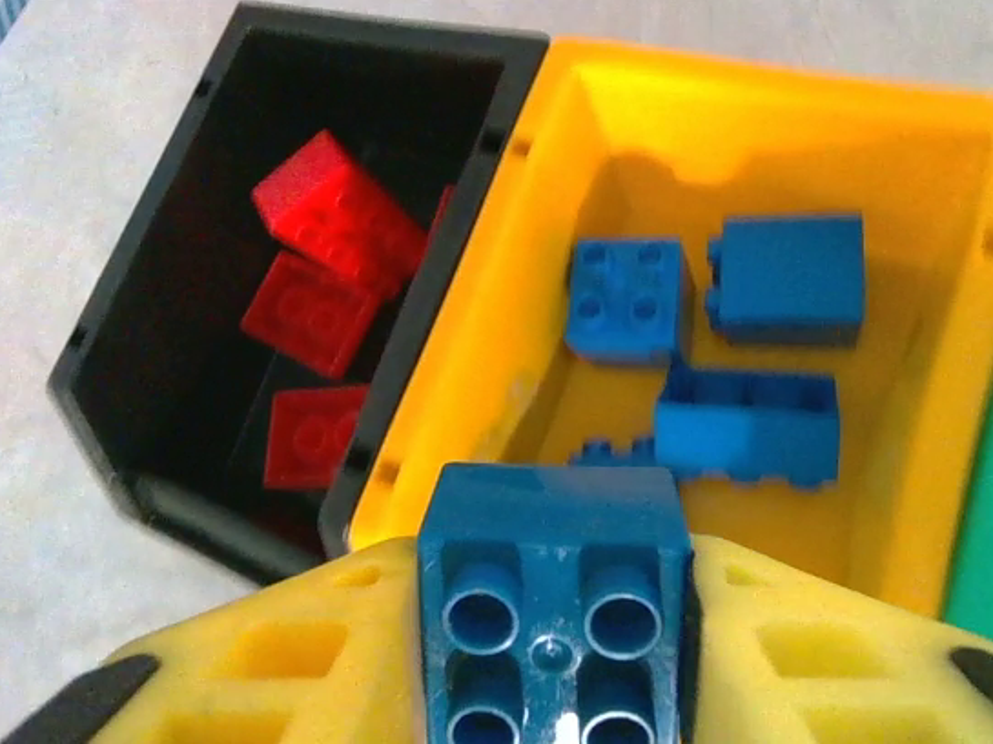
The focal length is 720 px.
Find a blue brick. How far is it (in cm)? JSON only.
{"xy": [786, 274], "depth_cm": 20.0}
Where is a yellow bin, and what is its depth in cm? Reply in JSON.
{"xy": [634, 141], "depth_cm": 21.2}
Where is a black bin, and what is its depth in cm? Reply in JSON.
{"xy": [161, 387], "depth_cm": 24.5}
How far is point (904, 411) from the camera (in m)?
0.165
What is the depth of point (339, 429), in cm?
24.3
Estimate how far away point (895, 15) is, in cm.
25.1
